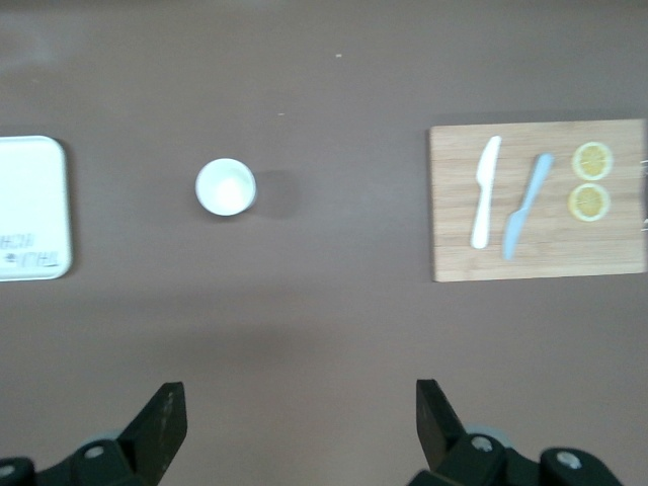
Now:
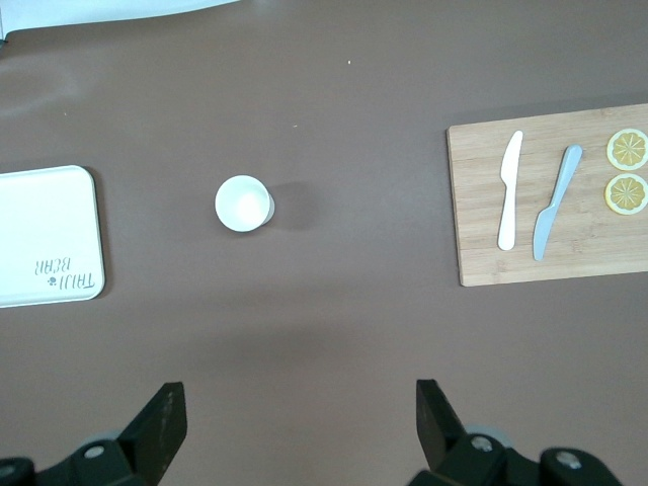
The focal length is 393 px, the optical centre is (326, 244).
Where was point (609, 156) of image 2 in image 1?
[575, 166]
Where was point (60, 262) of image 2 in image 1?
[21, 238]
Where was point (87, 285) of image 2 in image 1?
[50, 263]
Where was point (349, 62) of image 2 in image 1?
[340, 55]
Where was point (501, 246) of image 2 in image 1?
[474, 245]
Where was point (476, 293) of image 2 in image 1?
[448, 289]
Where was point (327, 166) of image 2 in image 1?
[311, 156]
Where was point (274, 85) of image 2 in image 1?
[262, 71]
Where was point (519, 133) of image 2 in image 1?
[497, 138]
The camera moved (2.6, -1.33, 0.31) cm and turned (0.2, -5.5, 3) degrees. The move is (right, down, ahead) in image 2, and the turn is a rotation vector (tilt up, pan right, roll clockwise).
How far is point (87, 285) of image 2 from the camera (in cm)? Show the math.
Same point in image 1: (50, 263)
Lens distortion: small
With the camera's turn undone = (50, 263) rotated by (-0.2, 5.5, -3) degrees = (104, 276)
Shift in x = 104 - 87 = 17 px
Pixels from centre = 104 - 326 = -222 px
Depth = (focal length * move right - pixels from centre * move ahead) / shift = (393 * 2.6 - (-222) * 0.31) / 17 = (1021.8 - (-68.82)) / 17 = 1090.62 / 17 = 64.2 cm
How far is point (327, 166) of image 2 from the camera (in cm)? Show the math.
Same point in image 1: (311, 156)
Lens distortion: small
With the camera's turn undone = (311, 156) rotated by (-0.2, 5.5, -3) degrees = (344, 157)
Shift in x = 344 - 327 = 17 px
Pixels from centre = 344 - 326 = 18 px
Depth = (focal length * move right - pixels from centre * move ahead) / shift = (393 * 2.6 - 18 * 0.31) / 17 = (1021.8 - 5.58) / 17 = 1016.22 / 17 = 59.8 cm
